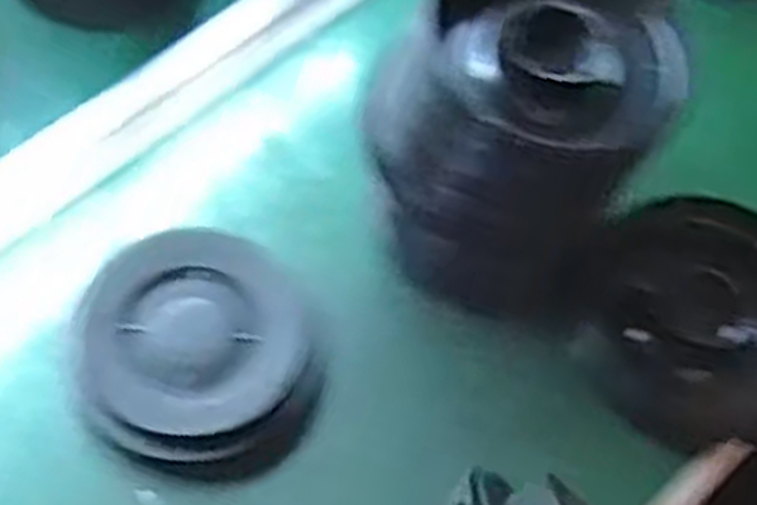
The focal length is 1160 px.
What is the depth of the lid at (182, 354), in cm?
58.1
